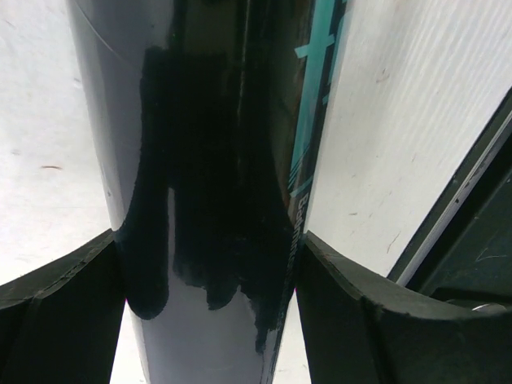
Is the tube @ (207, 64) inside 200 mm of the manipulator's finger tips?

Yes

